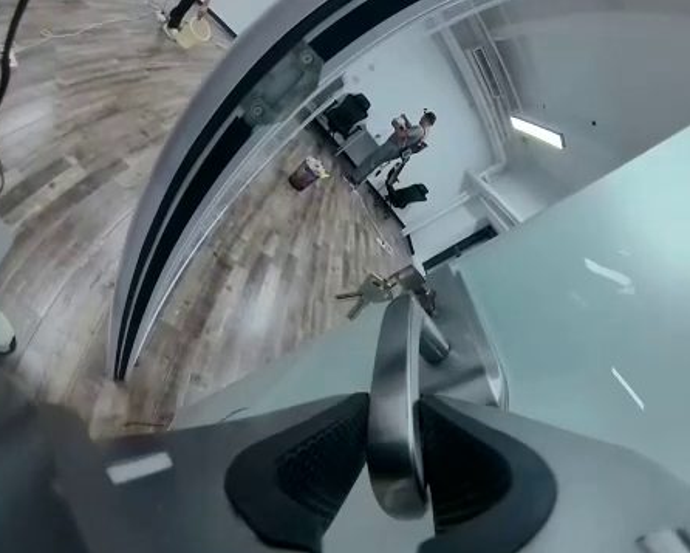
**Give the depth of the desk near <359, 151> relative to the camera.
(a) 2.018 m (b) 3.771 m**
(b) 3.771 m

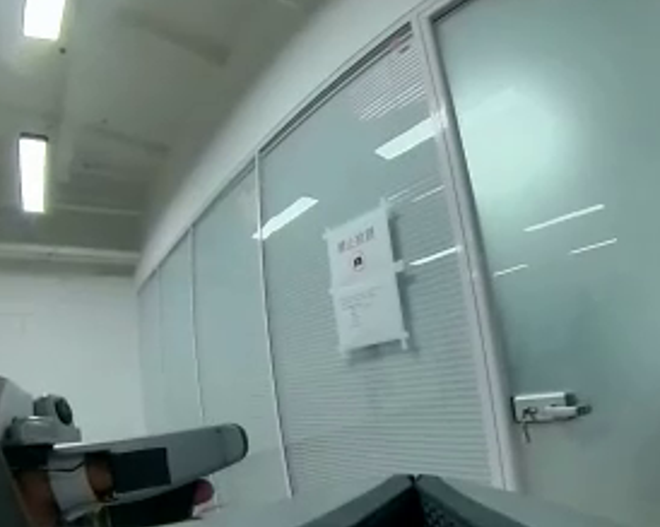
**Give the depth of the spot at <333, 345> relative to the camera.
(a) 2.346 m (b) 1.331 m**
(b) 1.331 m

